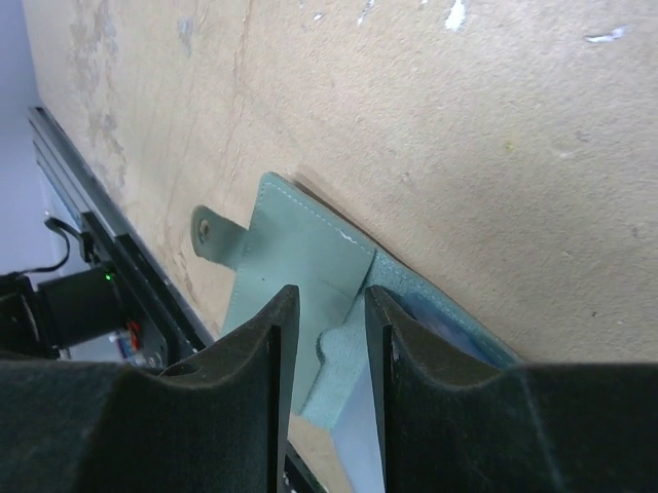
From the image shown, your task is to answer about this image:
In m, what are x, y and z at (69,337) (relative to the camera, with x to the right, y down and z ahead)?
(-0.224, 0.072, 0.335)

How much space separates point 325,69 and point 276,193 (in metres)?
0.051

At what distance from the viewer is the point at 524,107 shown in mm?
98

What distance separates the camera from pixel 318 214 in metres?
0.154

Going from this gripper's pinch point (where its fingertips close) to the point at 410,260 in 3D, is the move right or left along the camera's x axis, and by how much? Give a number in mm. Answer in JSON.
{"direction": "right", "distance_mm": 27}

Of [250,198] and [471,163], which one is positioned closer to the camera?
[471,163]

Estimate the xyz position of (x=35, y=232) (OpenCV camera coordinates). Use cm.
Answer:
(-44.6, -2.9, 59.2)

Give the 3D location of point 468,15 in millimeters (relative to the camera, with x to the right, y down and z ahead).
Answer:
(34, -61, 102)

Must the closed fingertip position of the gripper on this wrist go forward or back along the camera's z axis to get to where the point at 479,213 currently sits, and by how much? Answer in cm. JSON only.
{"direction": "back", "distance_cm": 3.5}

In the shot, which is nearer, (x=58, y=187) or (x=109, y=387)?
(x=109, y=387)

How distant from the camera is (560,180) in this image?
9.7cm

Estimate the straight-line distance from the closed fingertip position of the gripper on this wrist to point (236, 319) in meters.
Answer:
0.074

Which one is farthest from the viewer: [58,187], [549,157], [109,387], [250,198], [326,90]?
[58,187]

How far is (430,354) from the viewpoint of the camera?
0.084 meters

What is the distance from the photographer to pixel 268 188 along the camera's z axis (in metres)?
0.164

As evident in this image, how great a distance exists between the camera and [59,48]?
1.175ft

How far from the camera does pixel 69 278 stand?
34.7cm

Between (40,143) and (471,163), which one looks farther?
(40,143)

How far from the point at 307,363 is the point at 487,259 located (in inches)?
4.01

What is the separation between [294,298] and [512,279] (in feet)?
0.220

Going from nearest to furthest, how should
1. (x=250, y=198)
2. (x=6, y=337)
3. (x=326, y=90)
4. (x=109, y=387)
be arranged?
(x=109, y=387) → (x=326, y=90) → (x=250, y=198) → (x=6, y=337)

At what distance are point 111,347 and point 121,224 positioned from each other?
7.70 inches

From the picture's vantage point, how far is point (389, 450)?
9.1 cm

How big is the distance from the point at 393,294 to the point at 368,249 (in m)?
0.018

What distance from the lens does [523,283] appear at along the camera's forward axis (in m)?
0.111

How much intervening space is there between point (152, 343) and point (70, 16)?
270mm

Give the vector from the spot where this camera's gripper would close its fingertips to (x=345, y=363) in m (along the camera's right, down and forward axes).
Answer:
(0.006, 0.032, 0.026)
